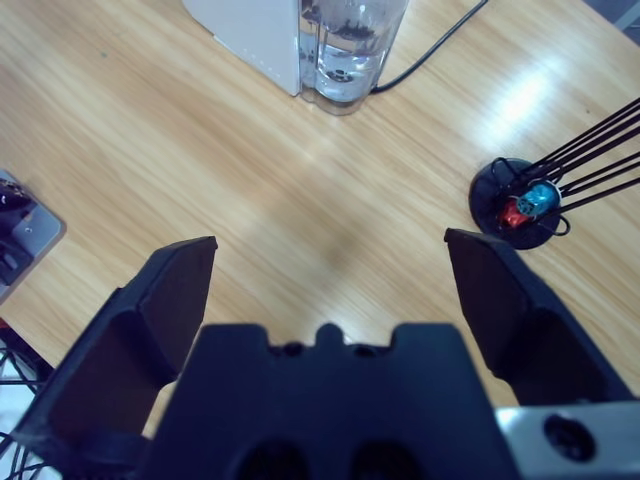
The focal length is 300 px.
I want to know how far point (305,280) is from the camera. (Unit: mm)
about 317mm
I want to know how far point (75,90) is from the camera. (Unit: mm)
about 329mm
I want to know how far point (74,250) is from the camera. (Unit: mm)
about 302mm
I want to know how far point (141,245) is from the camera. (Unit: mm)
about 308mm
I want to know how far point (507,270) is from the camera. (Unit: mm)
about 79mm
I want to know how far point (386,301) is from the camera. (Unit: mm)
about 321mm
